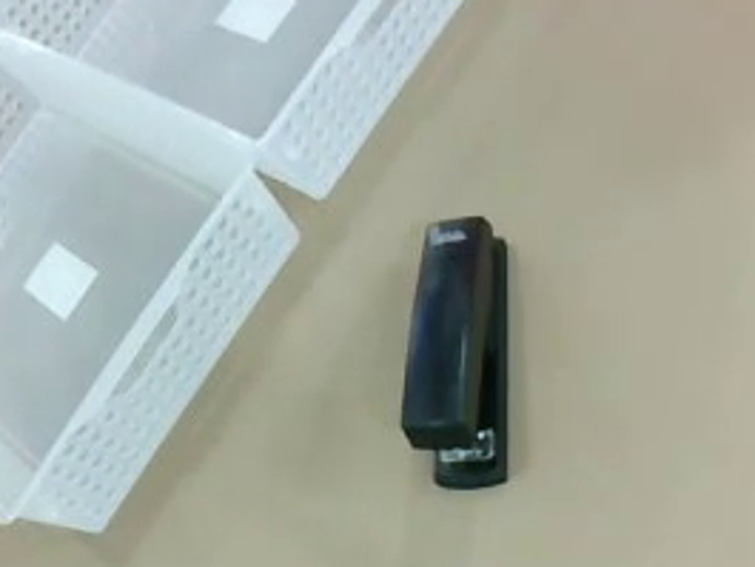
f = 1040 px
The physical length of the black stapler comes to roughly 12 cm.
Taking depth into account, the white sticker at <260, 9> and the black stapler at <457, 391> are 33 cm apart.
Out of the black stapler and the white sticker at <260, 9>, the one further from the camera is the white sticker.
